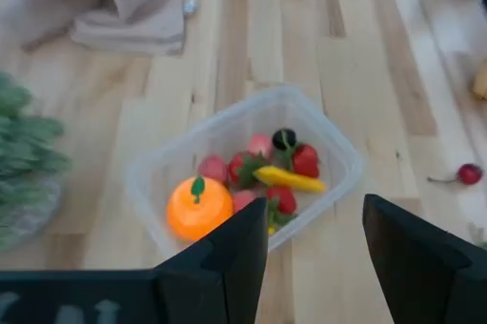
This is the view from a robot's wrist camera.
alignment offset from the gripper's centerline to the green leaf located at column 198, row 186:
left: 0.080 m, down: 0.050 m
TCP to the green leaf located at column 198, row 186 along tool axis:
0.124 m
